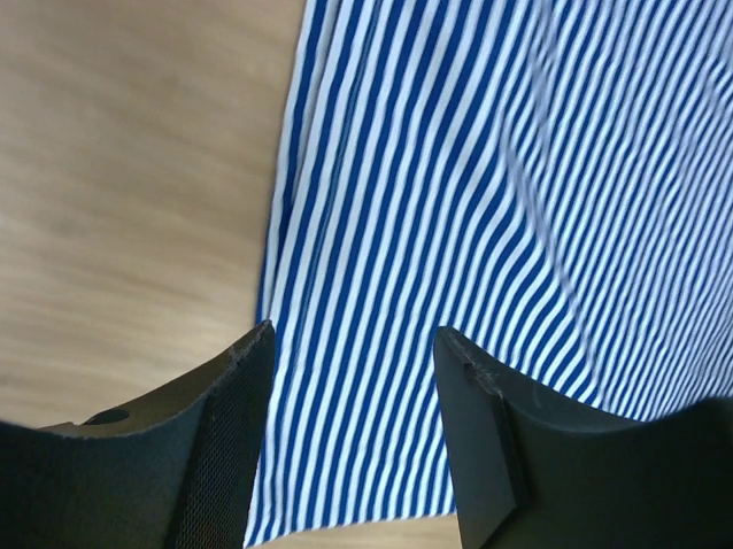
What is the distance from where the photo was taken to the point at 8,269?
0.572ft

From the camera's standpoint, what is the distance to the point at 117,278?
189mm

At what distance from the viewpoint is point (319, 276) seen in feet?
0.728

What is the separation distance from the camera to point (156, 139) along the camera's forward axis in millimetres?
181

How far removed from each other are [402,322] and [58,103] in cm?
18.0

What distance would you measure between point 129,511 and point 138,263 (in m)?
0.152

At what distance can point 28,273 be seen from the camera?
0.581ft

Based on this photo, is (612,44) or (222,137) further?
(612,44)

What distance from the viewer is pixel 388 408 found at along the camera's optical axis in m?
0.259

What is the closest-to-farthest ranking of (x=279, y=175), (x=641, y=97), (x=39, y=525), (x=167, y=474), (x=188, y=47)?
(x=39, y=525), (x=167, y=474), (x=188, y=47), (x=279, y=175), (x=641, y=97)

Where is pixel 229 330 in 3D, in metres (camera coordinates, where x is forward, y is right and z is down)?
(0.213, -0.065, 0.026)

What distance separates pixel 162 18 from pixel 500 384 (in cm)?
17.8

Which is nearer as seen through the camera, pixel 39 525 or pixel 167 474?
pixel 39 525

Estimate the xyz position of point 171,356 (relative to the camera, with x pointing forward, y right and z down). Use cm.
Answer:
(20.7, -9.0, 3.8)

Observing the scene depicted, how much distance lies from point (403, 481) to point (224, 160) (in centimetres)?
21.5

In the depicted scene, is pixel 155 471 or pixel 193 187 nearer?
pixel 155 471

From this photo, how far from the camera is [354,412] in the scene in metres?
0.252

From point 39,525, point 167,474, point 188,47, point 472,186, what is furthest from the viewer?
point 472,186

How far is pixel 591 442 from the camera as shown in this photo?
0.163 ft

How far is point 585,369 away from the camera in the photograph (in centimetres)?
31.1

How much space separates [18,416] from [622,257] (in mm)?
342

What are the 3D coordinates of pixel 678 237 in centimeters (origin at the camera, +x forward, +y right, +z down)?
(31.1, 21.8, -2.6)

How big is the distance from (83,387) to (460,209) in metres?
0.199
